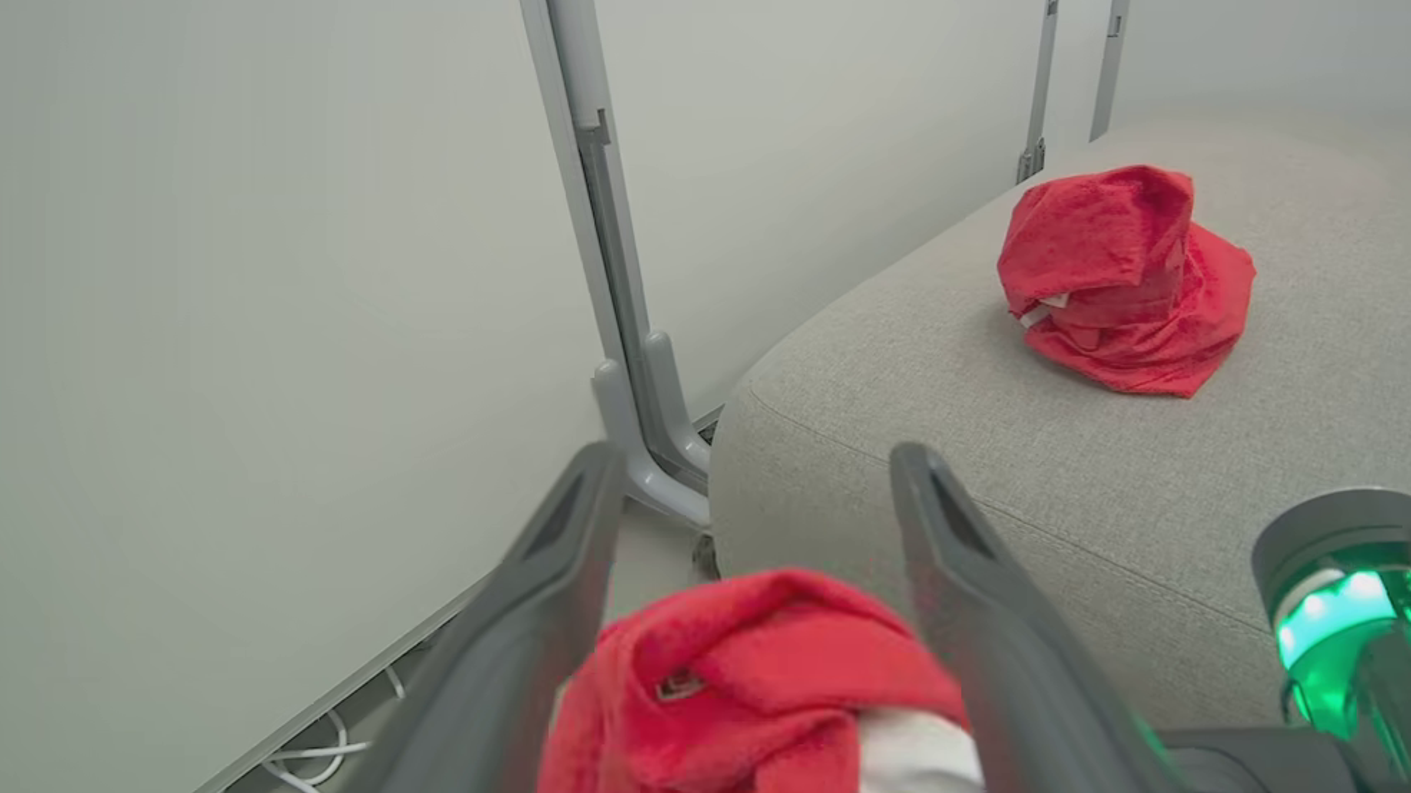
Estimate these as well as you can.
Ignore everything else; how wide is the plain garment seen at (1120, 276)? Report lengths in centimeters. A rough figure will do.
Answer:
About 17 cm
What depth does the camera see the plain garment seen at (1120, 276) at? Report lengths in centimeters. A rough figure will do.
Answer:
About 42 cm
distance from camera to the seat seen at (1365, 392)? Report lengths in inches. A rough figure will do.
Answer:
About 17 in
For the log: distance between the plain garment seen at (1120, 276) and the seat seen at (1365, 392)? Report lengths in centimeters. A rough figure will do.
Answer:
About 19 cm
